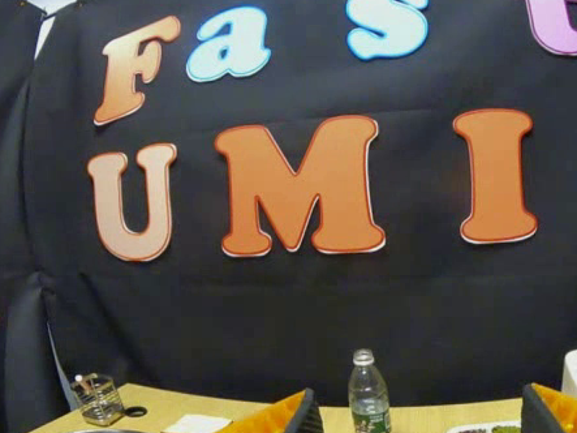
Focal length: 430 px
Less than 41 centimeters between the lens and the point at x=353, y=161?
Nope.
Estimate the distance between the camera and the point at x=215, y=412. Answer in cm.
76 centimeters from the camera.
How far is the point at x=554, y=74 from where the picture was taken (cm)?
69 centimeters from the camera.
